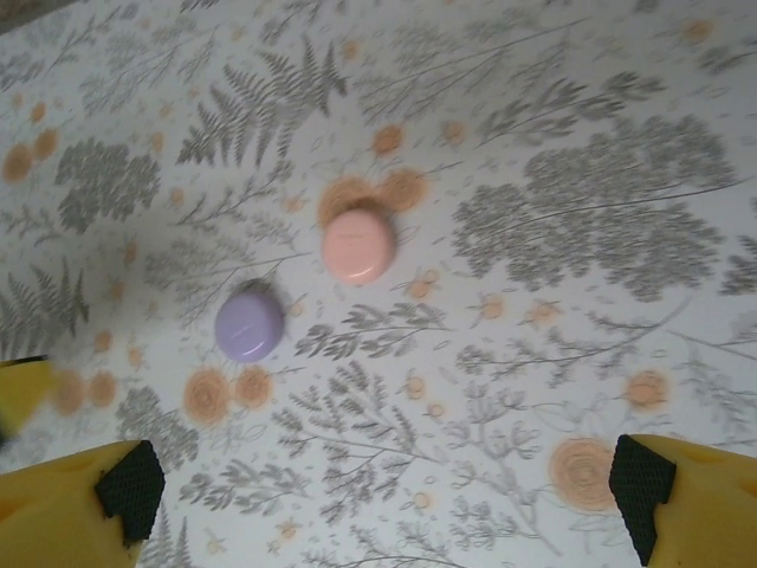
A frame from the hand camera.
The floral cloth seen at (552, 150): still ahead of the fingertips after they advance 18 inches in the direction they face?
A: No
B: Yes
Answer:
A
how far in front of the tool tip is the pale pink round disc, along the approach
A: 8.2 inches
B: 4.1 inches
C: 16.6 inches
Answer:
A
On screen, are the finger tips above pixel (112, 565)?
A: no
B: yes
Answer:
B
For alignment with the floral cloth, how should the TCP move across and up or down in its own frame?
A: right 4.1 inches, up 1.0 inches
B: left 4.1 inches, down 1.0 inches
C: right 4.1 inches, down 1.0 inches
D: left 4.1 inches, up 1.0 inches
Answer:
A
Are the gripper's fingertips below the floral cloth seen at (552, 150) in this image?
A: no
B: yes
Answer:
B
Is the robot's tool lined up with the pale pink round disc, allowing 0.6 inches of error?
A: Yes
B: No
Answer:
B
